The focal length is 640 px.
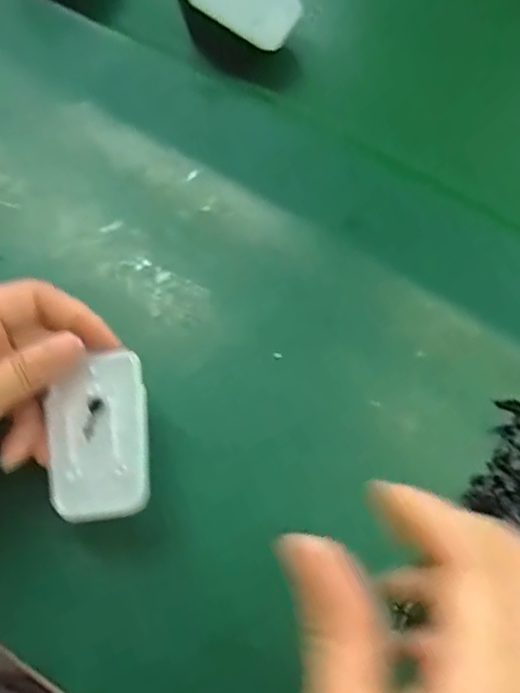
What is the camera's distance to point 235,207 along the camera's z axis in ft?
1.133

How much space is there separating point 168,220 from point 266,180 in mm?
58

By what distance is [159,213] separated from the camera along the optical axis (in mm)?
342

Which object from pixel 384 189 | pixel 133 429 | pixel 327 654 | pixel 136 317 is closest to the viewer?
pixel 327 654

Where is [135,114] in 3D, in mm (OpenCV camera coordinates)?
(-72, -135, 377)

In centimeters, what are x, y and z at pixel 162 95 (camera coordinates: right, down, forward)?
(-5.6, -14.5, 37.6)

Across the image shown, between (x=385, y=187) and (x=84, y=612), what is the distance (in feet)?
0.951

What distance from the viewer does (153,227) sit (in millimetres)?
341

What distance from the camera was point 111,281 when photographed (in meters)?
0.331

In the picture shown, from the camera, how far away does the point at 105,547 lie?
0.356 meters

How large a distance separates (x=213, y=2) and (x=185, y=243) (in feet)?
0.435

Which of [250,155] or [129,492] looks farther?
[250,155]

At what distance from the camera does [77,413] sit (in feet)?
0.925

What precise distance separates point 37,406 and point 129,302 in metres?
0.071

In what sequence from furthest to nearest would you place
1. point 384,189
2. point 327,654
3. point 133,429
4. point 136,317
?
point 384,189
point 136,317
point 133,429
point 327,654

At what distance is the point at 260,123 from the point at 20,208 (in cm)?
14.0

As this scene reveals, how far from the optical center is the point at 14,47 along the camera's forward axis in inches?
15.19

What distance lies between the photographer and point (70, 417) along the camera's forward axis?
28.2 centimetres

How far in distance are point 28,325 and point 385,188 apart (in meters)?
0.201

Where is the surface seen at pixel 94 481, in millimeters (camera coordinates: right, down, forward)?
(-70, 57, 273)

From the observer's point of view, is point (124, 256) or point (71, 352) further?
point (124, 256)

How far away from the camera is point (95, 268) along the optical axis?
33.7cm

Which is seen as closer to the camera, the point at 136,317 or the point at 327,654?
the point at 327,654
